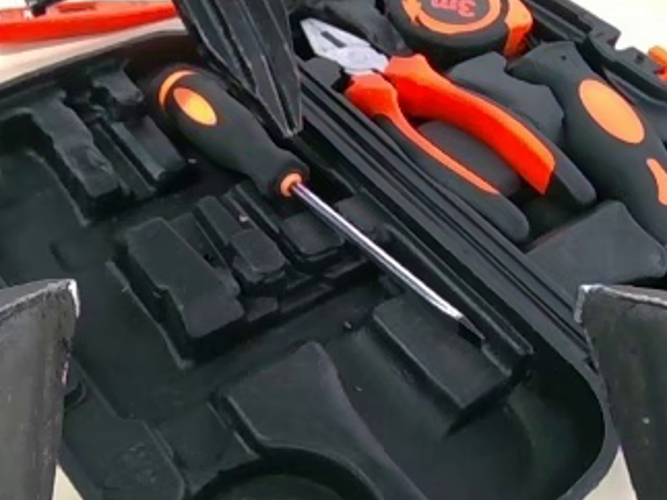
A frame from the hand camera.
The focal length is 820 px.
Operator: How far does the camera sit from the tape measure at (451, 3)? Tell me briefly.
Robot: About 37.9 cm.
Operator: Check if point (58, 385) is closer to camera than point (416, 236). Reply YES or NO.
Robot: YES.
Operator: What's the front-to-back distance from point (502, 418) to point (453, 106), relative to the camera? Answer in a sentence.
Robot: I'd say 7.5 cm.
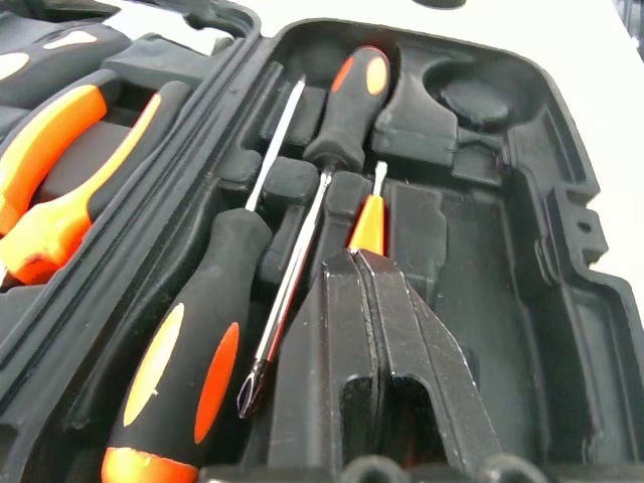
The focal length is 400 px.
Operator: How far does the camera sit from the slim orange tester screwdriver at (369, 220)? Tell me briefly.
Robot: About 13.3 cm.
Operator: Check if point (458, 333) is closer to camera than point (210, 116). Reply YES or NO.
Robot: YES.
Operator: What's the front-to-back distance from point (374, 264) to point (540, 457), relative to the camera? Answer in a sentence.
Robot: I'd say 2.6 cm.
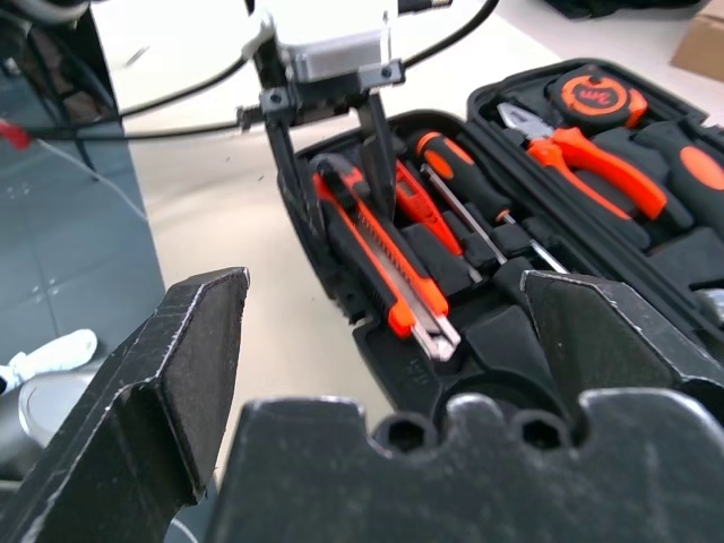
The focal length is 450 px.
Operator: How far does the camera sit from point (303, 277)? Tell me briefly.
Robot: About 27.4 cm.
Operator: Check if the black-and-orange screwdriver at (451, 169) is closer to camera than point (500, 97). Reply YES or NO.
Robot: YES.
Operator: What's the front-to-back distance from point (192, 458) to point (639, 238), relative to the camera? Answer in a sentence.
Robot: I'd say 18.4 cm.
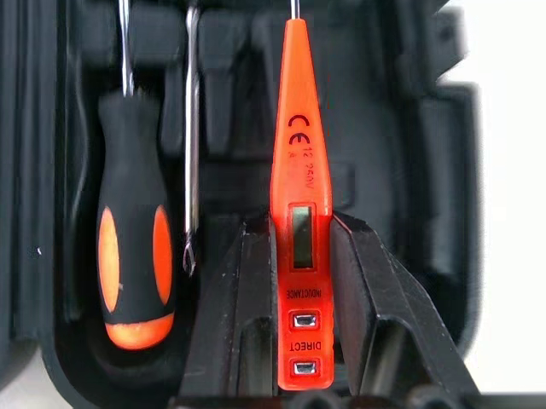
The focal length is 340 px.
Operator: How far does the camera sit from the seated black-and-orange screwdriver at (133, 246)? Tell me briefly.
Robot: About 10.4 cm.
Operator: Check if point (296, 249) is closer to camera than point (403, 314). Reply YES or NO.
Robot: NO.
Operator: What's the front-to-back distance from the orange tester screwdriver at (294, 205) to point (447, 205), relative to the camera? Answer in a sentence.
Robot: I'd say 2.6 cm.
